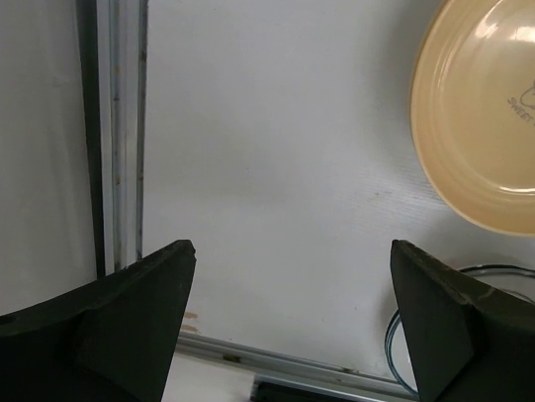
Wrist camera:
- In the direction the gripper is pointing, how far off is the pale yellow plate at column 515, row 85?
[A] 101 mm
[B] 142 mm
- [B] 142 mm
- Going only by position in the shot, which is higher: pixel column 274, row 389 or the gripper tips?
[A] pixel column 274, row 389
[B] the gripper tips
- [B] the gripper tips
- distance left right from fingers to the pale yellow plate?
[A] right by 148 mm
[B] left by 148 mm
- [A] right by 148 mm
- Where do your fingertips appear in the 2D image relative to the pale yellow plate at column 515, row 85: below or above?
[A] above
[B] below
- [B] below
